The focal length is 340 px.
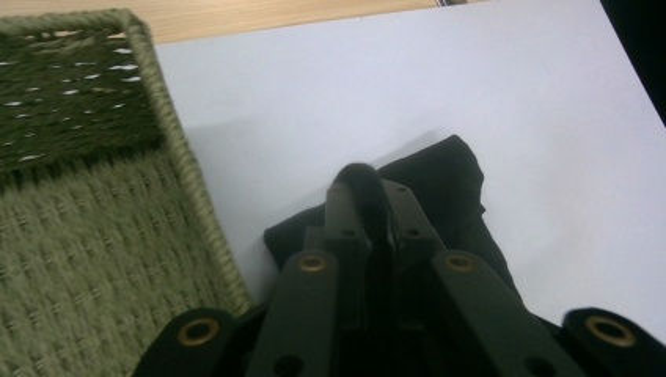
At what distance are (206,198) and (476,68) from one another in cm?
33.5

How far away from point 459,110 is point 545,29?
0.653 feet

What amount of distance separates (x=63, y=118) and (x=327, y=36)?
0.685 ft

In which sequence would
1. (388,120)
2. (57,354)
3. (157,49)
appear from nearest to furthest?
(57,354) < (157,49) < (388,120)

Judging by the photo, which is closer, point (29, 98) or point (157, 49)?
point (29, 98)

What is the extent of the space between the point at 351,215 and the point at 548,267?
0.325 meters

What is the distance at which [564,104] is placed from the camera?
0.398m

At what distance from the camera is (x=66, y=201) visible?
7.78 inches

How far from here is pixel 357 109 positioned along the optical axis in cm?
29.4

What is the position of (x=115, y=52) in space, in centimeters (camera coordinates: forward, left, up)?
(13.8, 8.9, 5.6)

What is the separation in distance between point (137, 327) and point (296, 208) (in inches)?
4.86

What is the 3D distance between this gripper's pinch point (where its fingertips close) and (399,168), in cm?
17.3

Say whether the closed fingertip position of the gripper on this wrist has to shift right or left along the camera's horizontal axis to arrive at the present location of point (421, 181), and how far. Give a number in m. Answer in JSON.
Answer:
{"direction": "right", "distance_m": 0.062}

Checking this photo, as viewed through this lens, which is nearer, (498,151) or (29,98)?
(29,98)

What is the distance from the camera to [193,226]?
22.0cm

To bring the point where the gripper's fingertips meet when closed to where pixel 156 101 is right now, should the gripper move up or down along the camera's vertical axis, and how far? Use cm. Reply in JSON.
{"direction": "up", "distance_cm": 3.9}

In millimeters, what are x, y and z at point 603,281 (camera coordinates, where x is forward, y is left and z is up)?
(356, -285, -98)

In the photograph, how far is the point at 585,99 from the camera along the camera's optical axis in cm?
41.3

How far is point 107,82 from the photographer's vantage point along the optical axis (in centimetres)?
15.3

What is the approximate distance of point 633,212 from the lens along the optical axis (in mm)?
398

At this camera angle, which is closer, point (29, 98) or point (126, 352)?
point (29, 98)

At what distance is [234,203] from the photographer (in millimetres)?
241

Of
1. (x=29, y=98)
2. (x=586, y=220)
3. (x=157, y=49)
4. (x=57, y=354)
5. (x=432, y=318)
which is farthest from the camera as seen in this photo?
(x=586, y=220)

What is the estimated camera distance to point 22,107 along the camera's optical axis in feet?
0.484

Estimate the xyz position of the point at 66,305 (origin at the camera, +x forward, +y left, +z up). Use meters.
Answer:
(0.187, 0.148, -0.065)

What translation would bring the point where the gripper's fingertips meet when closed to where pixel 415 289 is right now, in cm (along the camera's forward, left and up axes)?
(-3.3, -1.0, -1.7)

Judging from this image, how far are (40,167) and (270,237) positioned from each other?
0.141m
